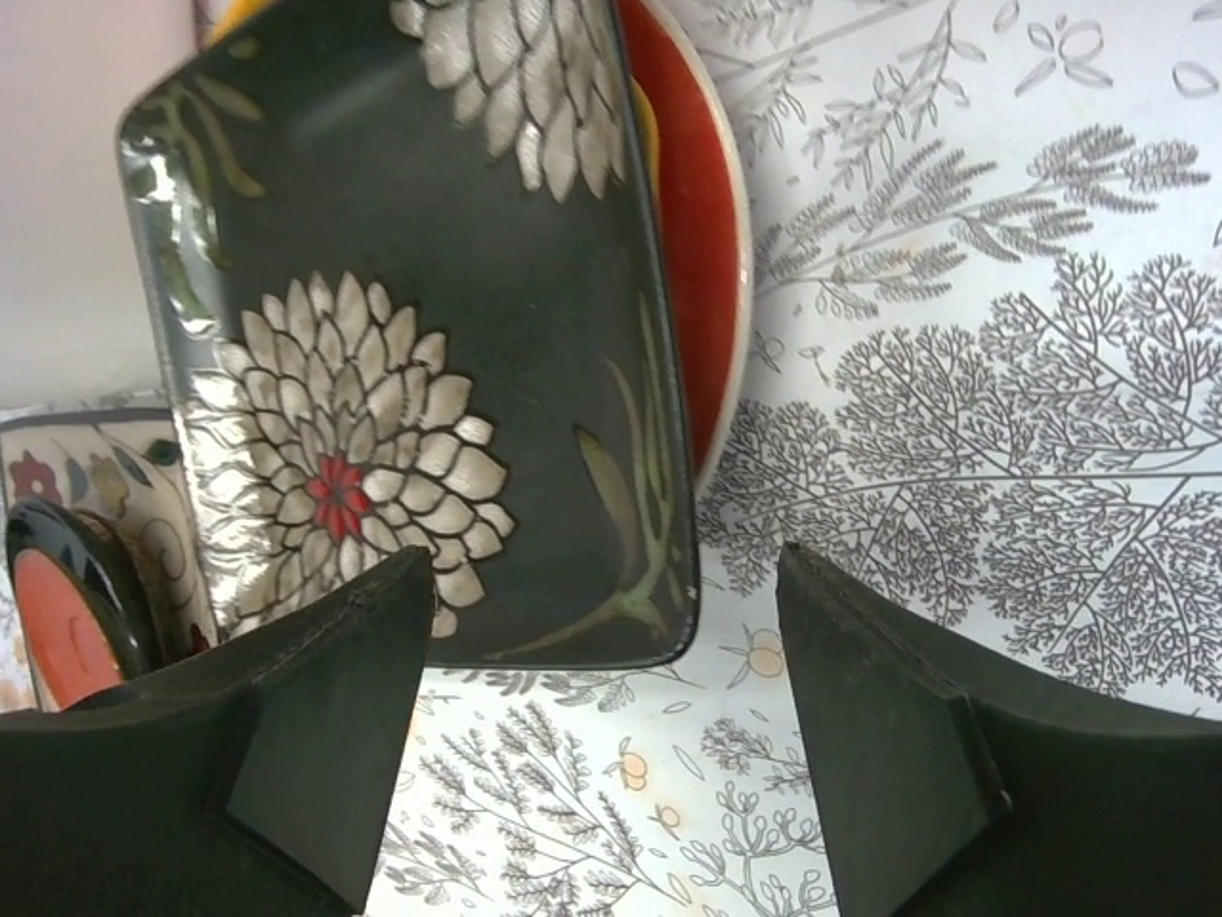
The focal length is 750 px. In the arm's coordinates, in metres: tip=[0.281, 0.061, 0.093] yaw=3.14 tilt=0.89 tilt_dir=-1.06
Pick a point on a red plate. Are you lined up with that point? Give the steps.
Red plate: at (707, 224)
Where the gripper would land, going straight down: (666, 537)
Offset right in the image ≈ -0.003 m
Offset up in the image ≈ 0.075 m
Image right, in the arm's axes = (cos(yaw), sin(yaw)) = (cos(3.14), sin(3.14)) = (-1.000, 0.002)
Image up, in the arm's axes = (-sin(yaw), cos(yaw)) = (-0.002, -1.000)
Move = offset right * image right + offset up * image up = -0.003 * (-1.000, 0.002) + 0.075 * (-0.002, -1.000) = (0.003, -0.075) m
Target = tip + move = (0.281, 0.061) + (0.003, -0.075) = (0.284, -0.014) m
Length of the move = sqrt(0.003^2 + (-0.075)^2) = 0.075 m
Lined up (within 0.02 m)? 0.075 >= 0.02, so no
